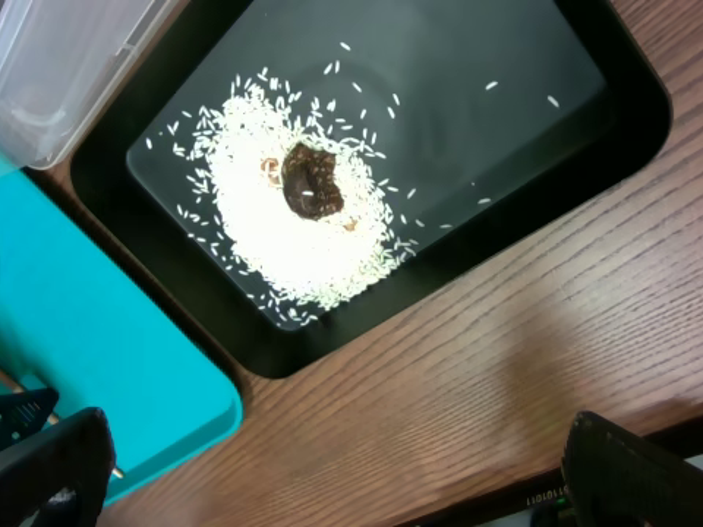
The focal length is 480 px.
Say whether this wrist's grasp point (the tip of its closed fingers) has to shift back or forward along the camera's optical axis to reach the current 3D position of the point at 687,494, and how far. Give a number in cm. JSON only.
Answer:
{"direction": "back", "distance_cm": 3.0}

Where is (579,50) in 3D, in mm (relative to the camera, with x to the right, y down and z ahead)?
(107, -100, 224)

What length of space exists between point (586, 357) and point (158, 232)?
0.287 m

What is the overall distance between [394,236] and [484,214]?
53mm

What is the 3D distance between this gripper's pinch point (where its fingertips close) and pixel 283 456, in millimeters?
345

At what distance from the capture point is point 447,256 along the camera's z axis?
27.7 centimetres

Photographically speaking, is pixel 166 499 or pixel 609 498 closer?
pixel 609 498

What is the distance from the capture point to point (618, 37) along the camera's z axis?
192mm

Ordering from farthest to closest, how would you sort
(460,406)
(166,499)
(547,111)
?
(166,499)
(460,406)
(547,111)

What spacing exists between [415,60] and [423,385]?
21.5 centimetres

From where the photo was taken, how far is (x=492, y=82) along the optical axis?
239mm

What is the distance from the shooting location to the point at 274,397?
0.378 m

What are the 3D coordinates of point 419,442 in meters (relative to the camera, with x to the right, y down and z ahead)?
(0.052, 0.138, 0.366)

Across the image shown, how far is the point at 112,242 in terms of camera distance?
0.339 m

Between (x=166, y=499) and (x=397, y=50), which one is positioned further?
(x=166, y=499)

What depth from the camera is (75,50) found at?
9.03 inches

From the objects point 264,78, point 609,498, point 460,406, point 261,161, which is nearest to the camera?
point 609,498

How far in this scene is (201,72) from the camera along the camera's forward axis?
26.6 cm

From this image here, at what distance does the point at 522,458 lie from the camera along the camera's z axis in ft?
1.142

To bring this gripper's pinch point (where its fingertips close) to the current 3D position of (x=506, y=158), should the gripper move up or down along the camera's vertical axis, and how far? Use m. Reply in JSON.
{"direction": "up", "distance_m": 0.090}

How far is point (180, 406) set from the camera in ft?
1.332

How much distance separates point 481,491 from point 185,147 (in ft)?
1.040

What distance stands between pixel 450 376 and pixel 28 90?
29.6 cm

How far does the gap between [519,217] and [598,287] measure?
0.233ft

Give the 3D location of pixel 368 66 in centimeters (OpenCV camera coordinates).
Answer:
(0.9, -10.3, 24.7)

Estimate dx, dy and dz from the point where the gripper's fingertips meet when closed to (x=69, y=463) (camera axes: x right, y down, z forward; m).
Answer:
(-0.045, 0.000, -0.015)
